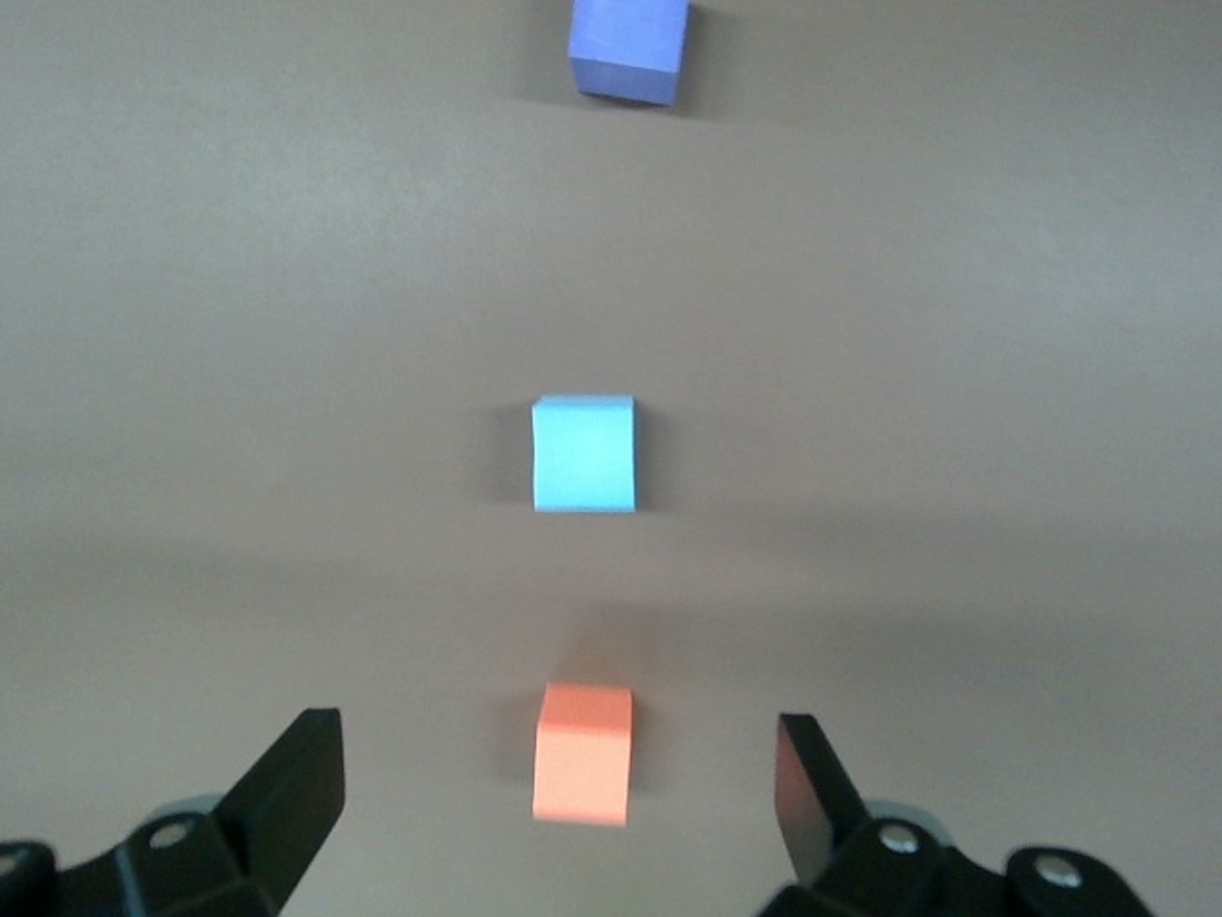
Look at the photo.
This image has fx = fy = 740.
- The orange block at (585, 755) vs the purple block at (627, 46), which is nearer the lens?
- the purple block
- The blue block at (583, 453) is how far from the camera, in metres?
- about 0.436 m
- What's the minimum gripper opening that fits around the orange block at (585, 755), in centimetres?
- about 6.1 cm
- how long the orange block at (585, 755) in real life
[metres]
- about 0.088 m
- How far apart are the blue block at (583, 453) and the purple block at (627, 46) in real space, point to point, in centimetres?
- about 22.2 cm
